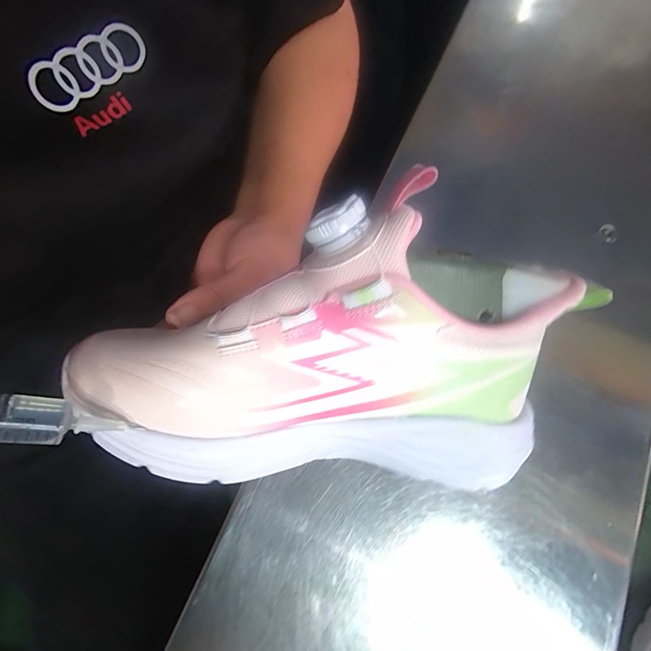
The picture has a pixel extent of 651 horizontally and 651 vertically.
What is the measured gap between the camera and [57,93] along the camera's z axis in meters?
0.178

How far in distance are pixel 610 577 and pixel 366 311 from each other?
0.225 meters

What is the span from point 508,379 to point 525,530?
0.123 m

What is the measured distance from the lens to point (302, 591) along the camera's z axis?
0.222 m

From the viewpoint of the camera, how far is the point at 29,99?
17.2 cm

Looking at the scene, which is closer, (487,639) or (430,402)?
(430,402)

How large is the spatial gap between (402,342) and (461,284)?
0.137 feet

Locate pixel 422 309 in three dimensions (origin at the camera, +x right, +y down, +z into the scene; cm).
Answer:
(4.1, -0.7, 15.2)

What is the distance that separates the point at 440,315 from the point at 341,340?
4.4 centimetres

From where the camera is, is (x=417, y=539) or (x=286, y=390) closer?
(x=286, y=390)

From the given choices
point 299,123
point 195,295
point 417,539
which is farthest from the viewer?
point 299,123

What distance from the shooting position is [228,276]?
0.212 m

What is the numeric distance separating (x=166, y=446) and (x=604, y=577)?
26.0 cm

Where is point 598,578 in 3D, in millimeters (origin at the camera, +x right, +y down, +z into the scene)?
(161, 150, 214)

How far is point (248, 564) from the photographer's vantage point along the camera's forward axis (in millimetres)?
227

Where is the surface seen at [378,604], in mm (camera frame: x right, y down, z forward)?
(32, 168, 218)

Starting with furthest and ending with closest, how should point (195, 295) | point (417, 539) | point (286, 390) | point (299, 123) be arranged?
point (299, 123)
point (417, 539)
point (195, 295)
point (286, 390)

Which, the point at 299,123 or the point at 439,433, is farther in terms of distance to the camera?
the point at 299,123

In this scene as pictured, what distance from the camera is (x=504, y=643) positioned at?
20.9 centimetres

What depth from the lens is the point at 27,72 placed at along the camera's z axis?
0.168 metres

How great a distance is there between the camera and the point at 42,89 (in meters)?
0.173

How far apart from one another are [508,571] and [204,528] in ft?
0.916

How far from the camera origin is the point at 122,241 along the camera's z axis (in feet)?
0.744
